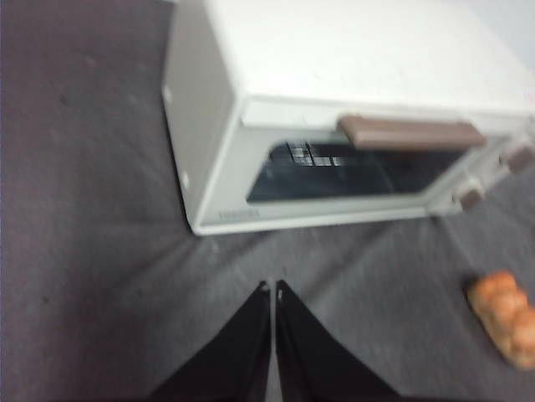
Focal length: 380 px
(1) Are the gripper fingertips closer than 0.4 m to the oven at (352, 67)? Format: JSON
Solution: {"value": true}
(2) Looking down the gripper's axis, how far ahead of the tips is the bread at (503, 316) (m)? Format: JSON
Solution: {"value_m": 0.231}
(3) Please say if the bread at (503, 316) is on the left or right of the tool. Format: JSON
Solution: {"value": "right"}
